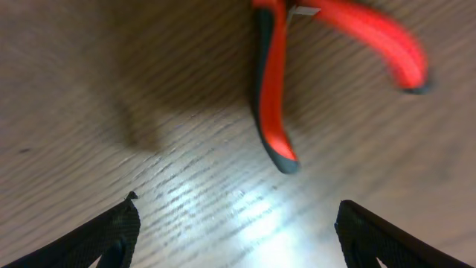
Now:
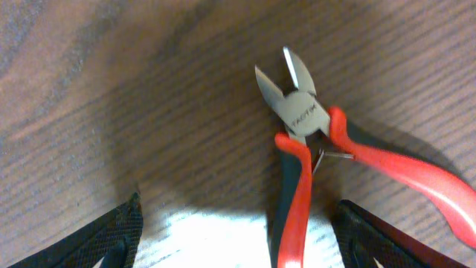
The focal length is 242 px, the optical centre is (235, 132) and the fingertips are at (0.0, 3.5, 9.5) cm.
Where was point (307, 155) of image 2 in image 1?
[280, 9]
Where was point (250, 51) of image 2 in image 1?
out of view
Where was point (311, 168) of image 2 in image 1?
[283, 23]
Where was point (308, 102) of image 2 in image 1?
out of view
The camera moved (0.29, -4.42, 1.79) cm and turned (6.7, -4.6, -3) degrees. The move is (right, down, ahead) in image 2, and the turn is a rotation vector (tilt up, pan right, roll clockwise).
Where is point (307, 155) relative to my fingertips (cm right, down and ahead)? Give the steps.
Match in image 1: (280, 9)
Lens distortion: small
With the camera's turn undone = (280, 9) rotated by (-6.7, 4.6, 3) degrees = (303, 44)
Disparity in y = 44 − 155 = -111 px
Pixels from centre = 44 − 132 = -88 px
Depth = (focal length × move down − pixels from centre × move ahead) / disparity = (242 × (-4.42) − (-88) × 1.79) / (-111) = (-1069.64 − (-157.52)) / (-111) = -912.12 / (-111) = 8.2 cm
Right of the camera = (x − centre x) × depth / focal length = (307 − 235) × 8.2 / 242 = 2.4 cm
Down from the camera = (y − centre y) × depth / focal length = (155 − 132) × 8.2 / 242 = 0.8 cm
Offset = (right, down, depth) − fingertips = (2.4, 0.8, 8.2) − (0.0, 3.5, 9.5) = (2.4, -2.7, -1.3) cm
Is that point where the fingertips would close? no
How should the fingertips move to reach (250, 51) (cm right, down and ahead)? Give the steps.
Match in image 1: out of view, so can't triangulate
Depth ≈ 8.7 cm
Right of the camera = (x − centre x) × depth / focal length = (250 − 235) × 8.7 / 242 = 0.5 cm
Down from the camera = (y − centre y) × depth / focal length = (51 − 132) × 8.7 / 242 = -2.9 cm
Offset = (right, down, depth) − fingertips = (0.5, -2.9, 8.7) − (0.0, 3.5, 9.5) = (0.5, -6.4, -0.8) cm
Is that point where the fingertips would close? no
